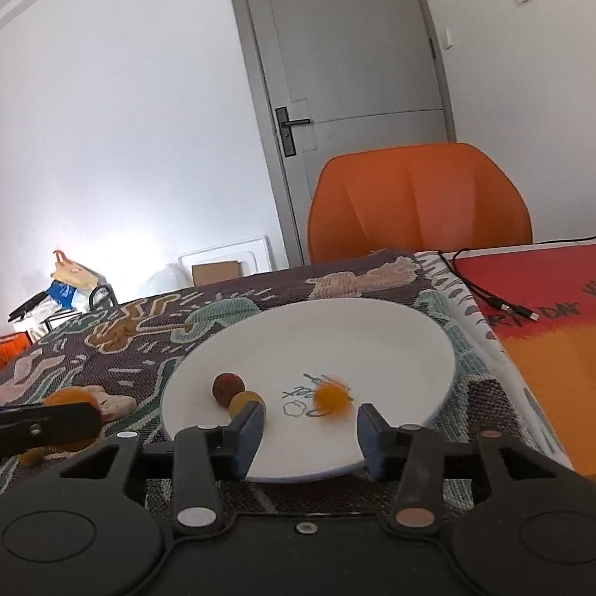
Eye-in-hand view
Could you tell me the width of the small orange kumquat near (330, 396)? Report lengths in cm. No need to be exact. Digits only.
3
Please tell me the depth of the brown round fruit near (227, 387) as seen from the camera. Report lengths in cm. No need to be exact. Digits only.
27
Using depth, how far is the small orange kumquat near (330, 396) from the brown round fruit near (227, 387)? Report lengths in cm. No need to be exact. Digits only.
8
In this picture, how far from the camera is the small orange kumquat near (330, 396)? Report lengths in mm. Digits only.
248
